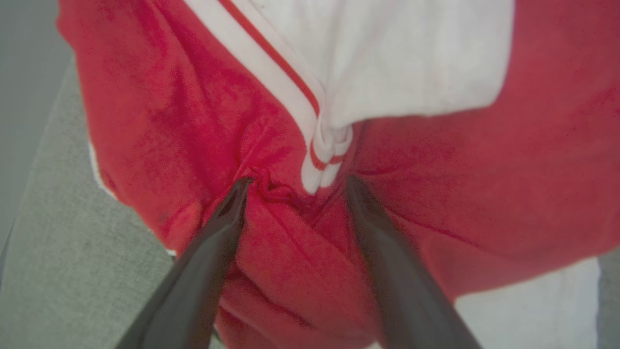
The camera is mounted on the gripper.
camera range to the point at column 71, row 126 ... 11.6 centimeters.
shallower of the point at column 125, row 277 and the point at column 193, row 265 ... The point at column 193, row 265.
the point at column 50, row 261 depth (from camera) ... 12.8 centimeters.
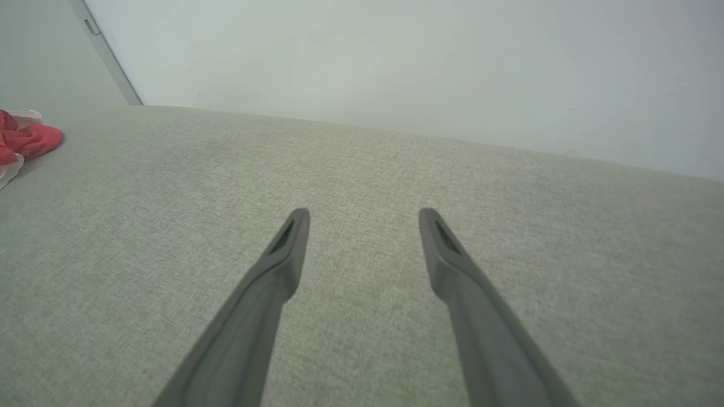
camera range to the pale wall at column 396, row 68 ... 42.6 centimeters.
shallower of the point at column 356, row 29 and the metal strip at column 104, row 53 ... The point at column 356, row 29.
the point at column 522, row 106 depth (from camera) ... 38.6 centimeters.
